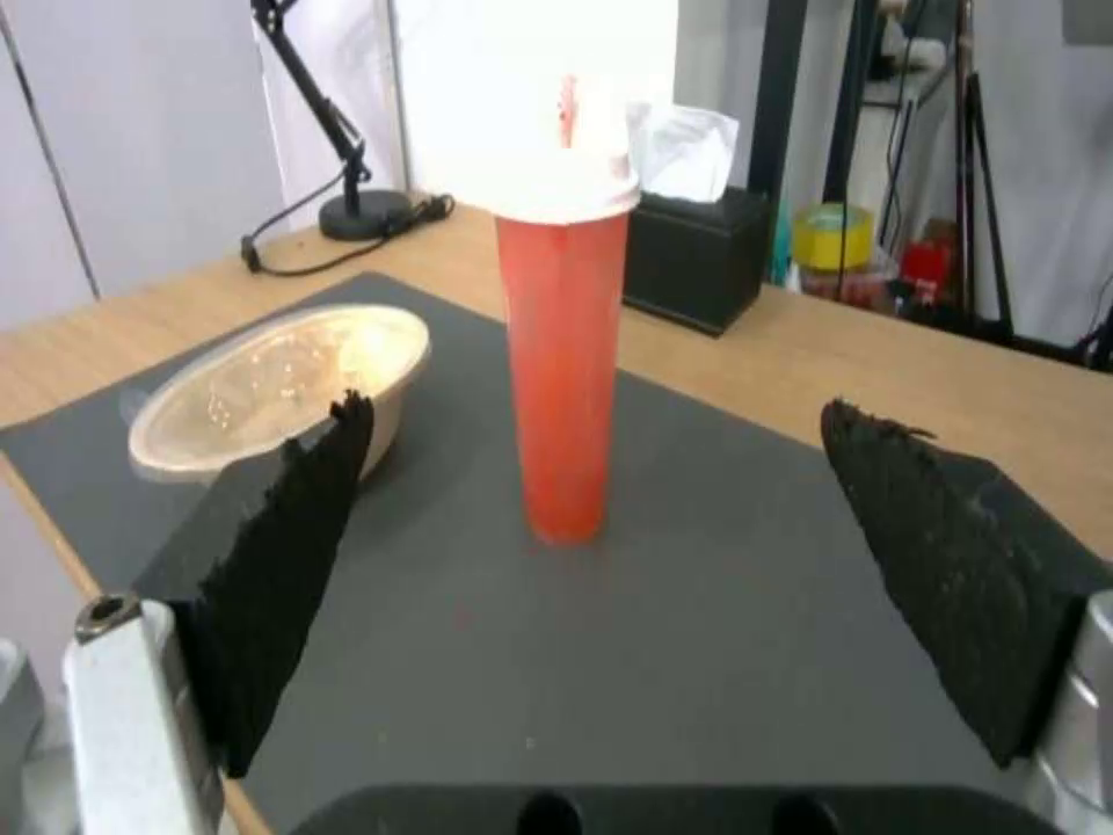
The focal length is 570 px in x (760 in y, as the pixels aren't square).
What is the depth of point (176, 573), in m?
0.076
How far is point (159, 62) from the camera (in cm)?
101.6
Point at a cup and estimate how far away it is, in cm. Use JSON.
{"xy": [565, 349], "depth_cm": 32.2}
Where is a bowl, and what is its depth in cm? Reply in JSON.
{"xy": [279, 377], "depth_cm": 45.1}
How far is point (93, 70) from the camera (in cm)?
94.4
